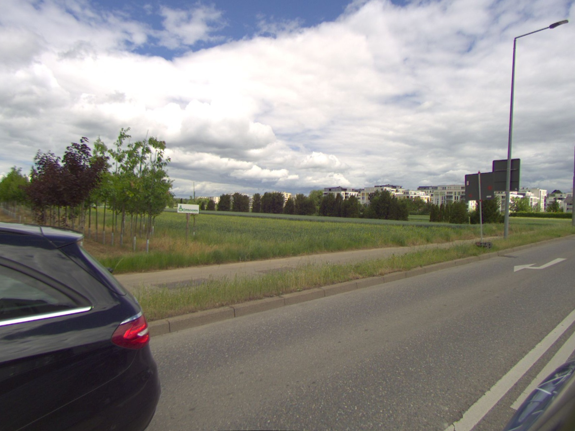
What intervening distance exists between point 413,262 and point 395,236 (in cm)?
1524

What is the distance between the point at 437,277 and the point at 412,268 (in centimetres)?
57

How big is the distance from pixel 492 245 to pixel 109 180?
18346mm

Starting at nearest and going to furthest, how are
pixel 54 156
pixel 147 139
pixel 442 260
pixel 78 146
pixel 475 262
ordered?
pixel 442 260
pixel 475 262
pixel 78 146
pixel 147 139
pixel 54 156

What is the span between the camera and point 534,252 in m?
14.3

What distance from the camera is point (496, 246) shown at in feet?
45.8

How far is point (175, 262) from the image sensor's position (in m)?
12.6

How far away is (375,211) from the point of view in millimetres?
64819

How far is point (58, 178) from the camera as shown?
45.8 ft

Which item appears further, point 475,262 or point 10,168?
point 10,168

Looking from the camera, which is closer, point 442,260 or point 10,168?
point 442,260

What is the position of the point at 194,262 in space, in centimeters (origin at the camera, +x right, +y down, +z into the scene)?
(-351, 171, 1320)

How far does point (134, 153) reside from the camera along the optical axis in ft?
59.5

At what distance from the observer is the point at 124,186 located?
1719cm

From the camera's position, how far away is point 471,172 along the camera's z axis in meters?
14.4

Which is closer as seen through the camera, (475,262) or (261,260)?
(475,262)

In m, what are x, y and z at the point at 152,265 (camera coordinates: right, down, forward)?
(-4.67, 1.68, 12.05)

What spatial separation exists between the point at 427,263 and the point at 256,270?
5.40 m

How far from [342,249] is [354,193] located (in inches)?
2054

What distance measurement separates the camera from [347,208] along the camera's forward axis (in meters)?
70.9

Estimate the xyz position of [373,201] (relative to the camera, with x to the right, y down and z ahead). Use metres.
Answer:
(15.56, -2.42, 66.65)

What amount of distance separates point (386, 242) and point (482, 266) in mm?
12889

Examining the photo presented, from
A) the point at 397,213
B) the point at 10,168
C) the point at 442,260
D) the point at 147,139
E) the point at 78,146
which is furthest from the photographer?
the point at 397,213
